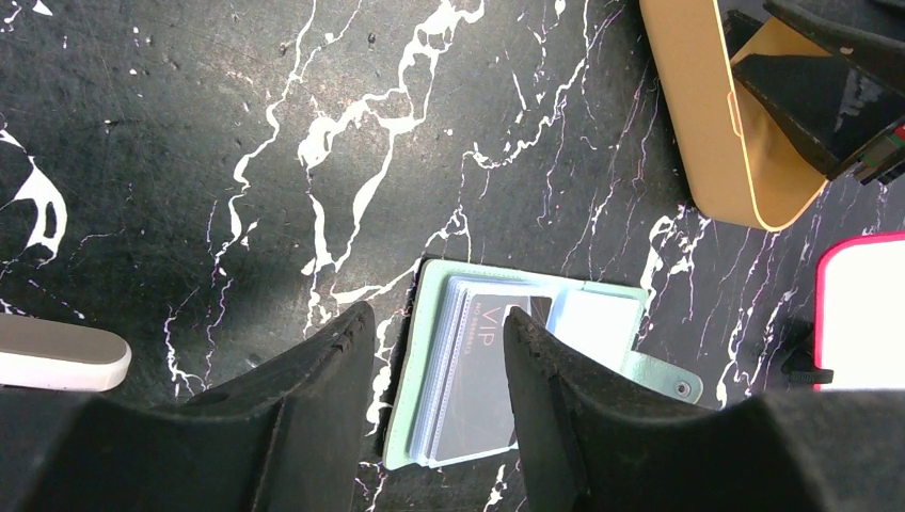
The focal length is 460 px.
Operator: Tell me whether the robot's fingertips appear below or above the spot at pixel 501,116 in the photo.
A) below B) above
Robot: A
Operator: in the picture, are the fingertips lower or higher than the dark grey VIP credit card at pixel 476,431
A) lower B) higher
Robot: B
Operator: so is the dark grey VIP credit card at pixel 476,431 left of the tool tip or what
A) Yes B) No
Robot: B
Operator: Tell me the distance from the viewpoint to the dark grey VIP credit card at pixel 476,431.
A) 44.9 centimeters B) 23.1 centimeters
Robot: B
